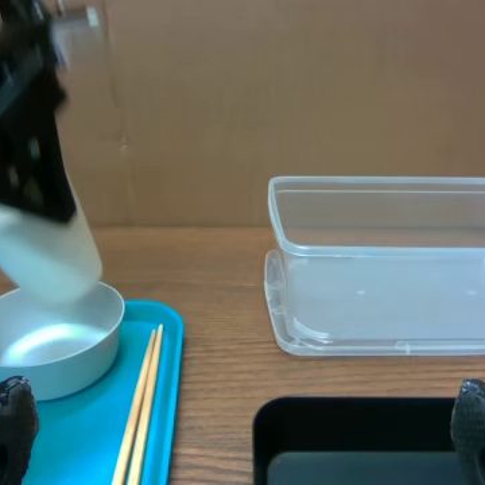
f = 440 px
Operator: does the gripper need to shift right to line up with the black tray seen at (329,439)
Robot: yes
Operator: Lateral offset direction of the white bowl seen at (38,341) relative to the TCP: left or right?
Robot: left
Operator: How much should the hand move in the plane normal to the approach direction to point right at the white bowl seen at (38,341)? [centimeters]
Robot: 18.5 centimeters left and 17.3 centimeters down
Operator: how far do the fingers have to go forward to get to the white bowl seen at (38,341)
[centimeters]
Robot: 24.4 centimeters
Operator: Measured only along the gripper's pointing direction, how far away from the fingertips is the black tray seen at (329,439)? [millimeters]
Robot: 136 millimeters
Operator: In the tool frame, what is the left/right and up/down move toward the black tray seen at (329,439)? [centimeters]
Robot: 5.6 centimeters right and 16.8 centimeters down
